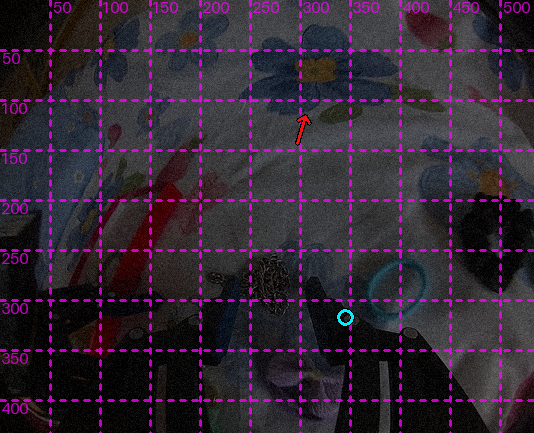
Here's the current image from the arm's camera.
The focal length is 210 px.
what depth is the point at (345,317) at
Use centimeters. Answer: ~7.8 centimeters
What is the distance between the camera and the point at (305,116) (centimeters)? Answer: ~22.5 centimeters
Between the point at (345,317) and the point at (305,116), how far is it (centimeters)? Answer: ~23.0 centimeters
